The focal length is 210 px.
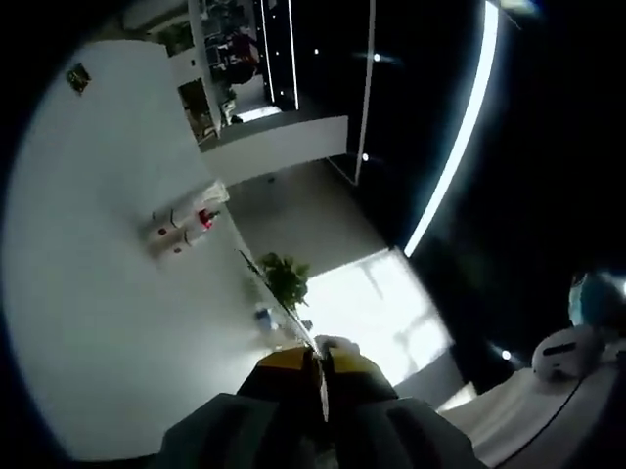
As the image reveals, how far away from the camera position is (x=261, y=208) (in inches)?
123.09

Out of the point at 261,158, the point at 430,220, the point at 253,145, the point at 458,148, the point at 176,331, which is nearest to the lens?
the point at 176,331

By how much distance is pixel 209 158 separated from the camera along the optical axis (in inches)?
86.62

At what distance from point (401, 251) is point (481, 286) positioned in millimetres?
1314

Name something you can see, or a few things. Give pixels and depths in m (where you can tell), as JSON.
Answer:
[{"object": "thin dark strip", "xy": [278, 299]}, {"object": "green plant", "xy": [285, 276], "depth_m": 1.181}]

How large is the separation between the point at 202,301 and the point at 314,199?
298.4cm

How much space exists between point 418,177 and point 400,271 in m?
1.344

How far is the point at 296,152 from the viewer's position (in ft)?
8.793

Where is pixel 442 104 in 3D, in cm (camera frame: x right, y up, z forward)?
(139.9, 173.9, 157.1)

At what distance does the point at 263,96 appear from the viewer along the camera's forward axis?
4.772 m

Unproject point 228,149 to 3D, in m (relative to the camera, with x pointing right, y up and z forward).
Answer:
(-1.184, 1.366, 2.228)

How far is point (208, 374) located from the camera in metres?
0.338

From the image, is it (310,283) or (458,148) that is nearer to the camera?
(458,148)

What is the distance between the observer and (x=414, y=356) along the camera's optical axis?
2228 millimetres

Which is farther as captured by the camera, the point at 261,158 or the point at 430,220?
the point at 261,158

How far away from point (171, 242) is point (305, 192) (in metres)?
3.172

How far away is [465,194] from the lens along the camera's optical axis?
6.066 ft

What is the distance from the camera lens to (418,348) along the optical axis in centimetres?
227.9
